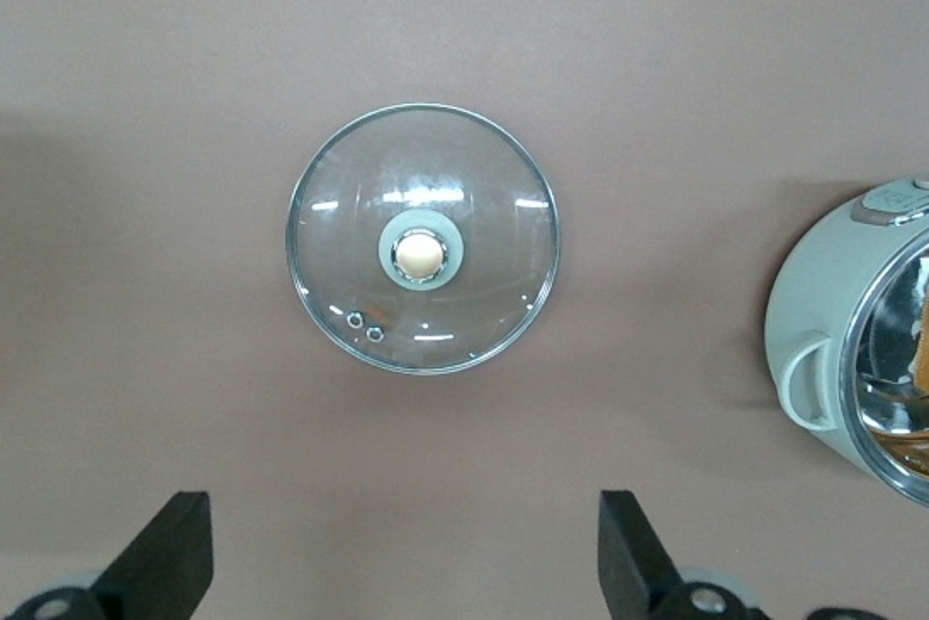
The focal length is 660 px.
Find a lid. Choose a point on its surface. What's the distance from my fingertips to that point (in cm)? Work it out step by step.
Where the fingertips would meet: at (407, 506), depth ~ 16.4 cm
Lid: at (422, 240), depth ~ 52.5 cm
Forward = object depth - fingertip depth = 52.5 - 16.4 = 36.1 cm
Right of the fingertips ~ -1.1 cm
Down from the fingertips ~ -7.6 cm
Distance = sqrt(forward**2 + right**2 + down**2) = sqrt(36.1**2 + (-1.1)**2 + (-7.6)**2) = 36.9 cm
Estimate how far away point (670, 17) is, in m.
0.548
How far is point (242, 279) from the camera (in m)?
0.584
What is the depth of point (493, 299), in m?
0.586
